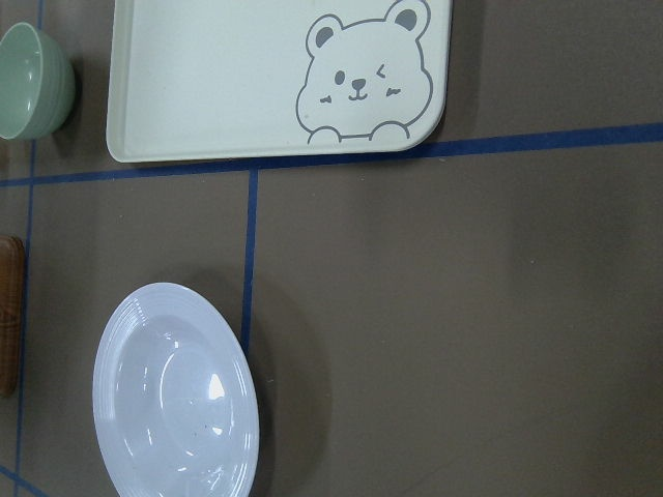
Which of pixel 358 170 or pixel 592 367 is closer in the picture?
pixel 592 367

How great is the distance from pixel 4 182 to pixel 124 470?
46.6 cm

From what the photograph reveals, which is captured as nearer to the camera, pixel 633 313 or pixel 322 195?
pixel 633 313

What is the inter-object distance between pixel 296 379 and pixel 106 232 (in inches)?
11.73

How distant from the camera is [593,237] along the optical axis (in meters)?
0.269

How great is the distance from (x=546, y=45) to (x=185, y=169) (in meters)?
0.324

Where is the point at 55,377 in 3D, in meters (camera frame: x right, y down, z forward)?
(-0.339, 0.160, 0.585)

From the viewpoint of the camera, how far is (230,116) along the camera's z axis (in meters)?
0.425

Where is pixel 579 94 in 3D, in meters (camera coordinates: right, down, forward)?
(0.143, -0.088, 0.275)

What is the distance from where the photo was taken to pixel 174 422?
17.53 inches

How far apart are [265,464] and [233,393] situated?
0.231ft

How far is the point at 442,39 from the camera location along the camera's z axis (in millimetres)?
318

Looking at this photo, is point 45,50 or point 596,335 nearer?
point 596,335

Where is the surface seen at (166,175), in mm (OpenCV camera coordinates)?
(-165, -71, 477)

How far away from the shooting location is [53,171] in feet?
1.973

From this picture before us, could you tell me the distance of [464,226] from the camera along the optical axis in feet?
1.015

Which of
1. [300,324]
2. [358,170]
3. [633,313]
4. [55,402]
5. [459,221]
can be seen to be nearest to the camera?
[633,313]

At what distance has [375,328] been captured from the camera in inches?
13.48

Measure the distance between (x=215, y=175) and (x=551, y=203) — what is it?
286 millimetres

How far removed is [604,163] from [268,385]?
0.290 metres

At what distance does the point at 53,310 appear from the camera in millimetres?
591

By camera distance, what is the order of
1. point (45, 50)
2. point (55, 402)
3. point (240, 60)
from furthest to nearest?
point (55, 402) > point (45, 50) > point (240, 60)

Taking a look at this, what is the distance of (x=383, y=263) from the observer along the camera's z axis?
0.341 metres
